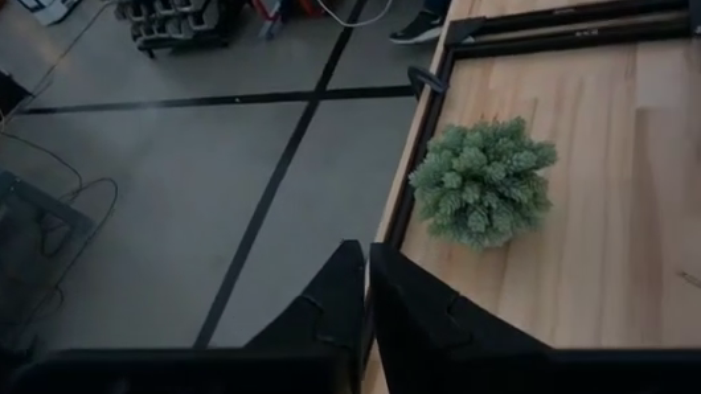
Seen from the camera, the spot at <199, 197> lies at a depth of 216 cm.
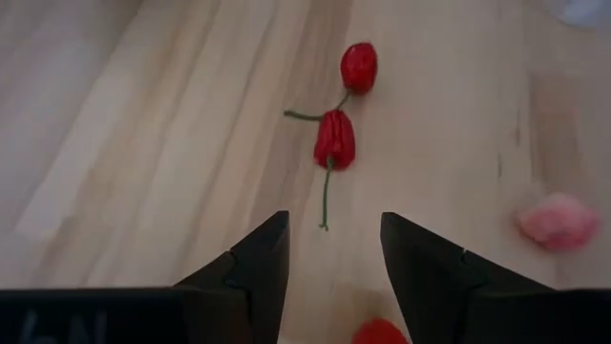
Seen from the camera, the spot at <597, 181> lies at a depth of 16 cm.
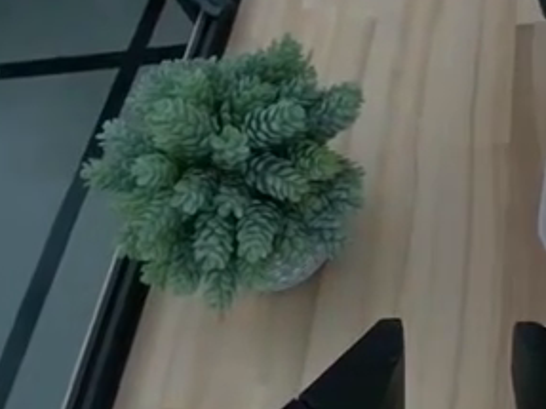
Seen from the camera, the spot at <198, 341> lies at a depth of 42 cm.
